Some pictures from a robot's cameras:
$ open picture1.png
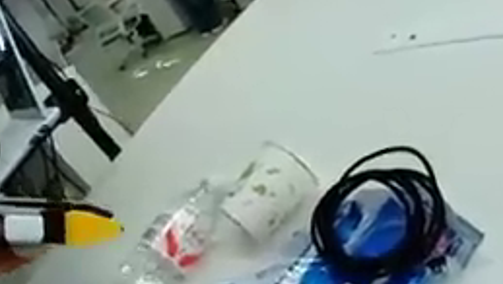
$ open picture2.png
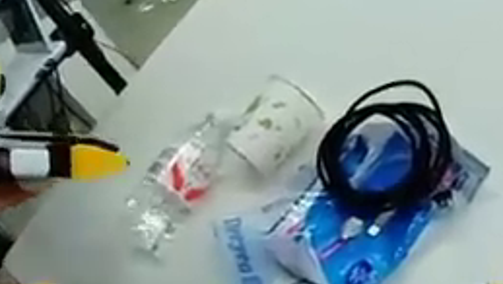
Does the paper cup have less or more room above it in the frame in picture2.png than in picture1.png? less
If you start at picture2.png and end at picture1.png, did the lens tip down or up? up
